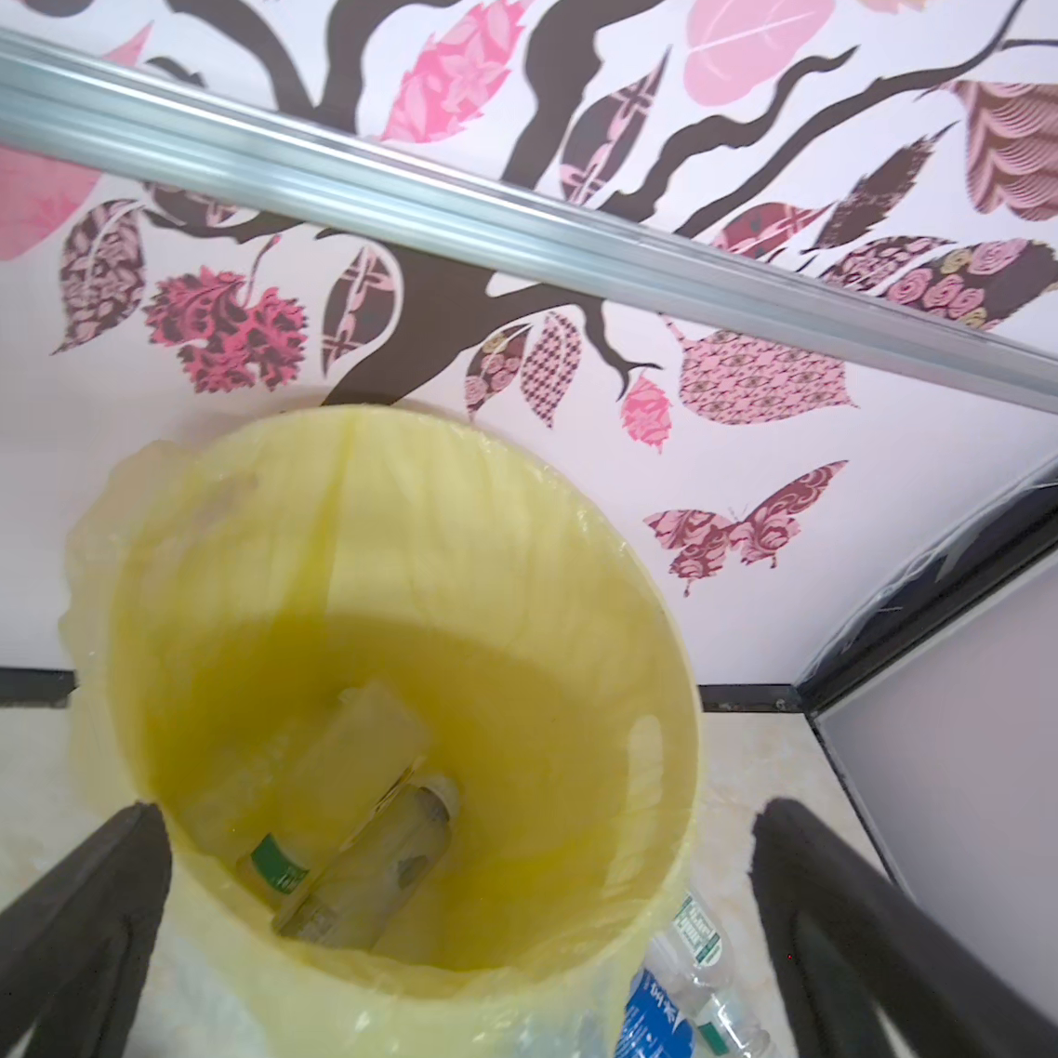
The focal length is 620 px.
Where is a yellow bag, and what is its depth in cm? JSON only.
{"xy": [361, 545], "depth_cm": 41.3}
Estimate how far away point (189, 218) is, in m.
0.302
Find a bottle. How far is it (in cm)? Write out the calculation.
Pixel: (342, 913)
Opposite edges: (349, 841), (407, 899)
Size in the image = √((407 − 349)² + (899 − 841)²) = 82 px
True size ≈ 5.6 cm
Depth = focal length × true size ÷ size in the image = 620 × 5.6 ÷ 82 = 42.3 cm
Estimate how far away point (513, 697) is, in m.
0.432
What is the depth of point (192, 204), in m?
0.298
